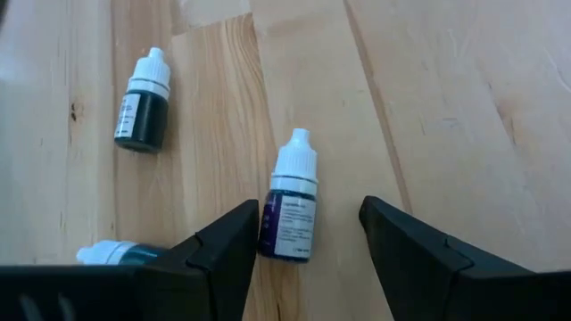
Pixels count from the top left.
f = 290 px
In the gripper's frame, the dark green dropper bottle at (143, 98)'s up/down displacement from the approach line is 0.041m up.
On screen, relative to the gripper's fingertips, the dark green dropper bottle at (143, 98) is higher.
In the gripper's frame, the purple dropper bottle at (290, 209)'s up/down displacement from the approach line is 0.008m up.
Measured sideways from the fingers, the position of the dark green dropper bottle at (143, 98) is 0.065m left.
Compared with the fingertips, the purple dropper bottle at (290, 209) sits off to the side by 0.009m left.
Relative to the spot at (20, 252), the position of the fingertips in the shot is higher.
